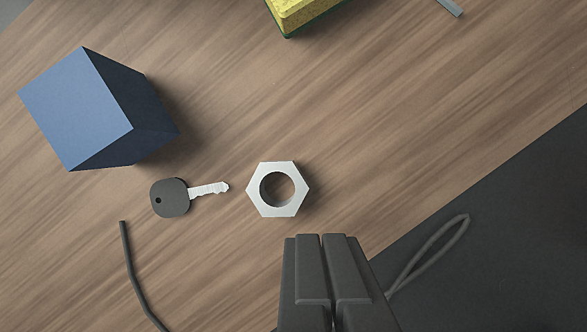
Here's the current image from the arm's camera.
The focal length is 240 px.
[request] Range to point <118, 299>?
[reply] About 0.168 meters from the camera.
[request] Range to the block near <97, 112>?
[reply] About 0.114 meters from the camera.
[request] Range to the key near <178, 196>?
[reply] About 0.157 meters from the camera.
[request] Range to the nut near <270, 203>?
[reply] About 0.145 meters from the camera.
[request] Range to point <558, 274>?
[reply] About 0.152 meters from the camera.
[request] Range to point <445, 0>?
[reply] About 0.139 meters from the camera.
[request] Determine whether point <403, 43> is located at a distance greater than 0.085 meters from the camera. Yes or no?
[reply] yes
[request] What's the z-distance of point <584, 93> from the camera?
[reply] I'd say 0.143 meters.
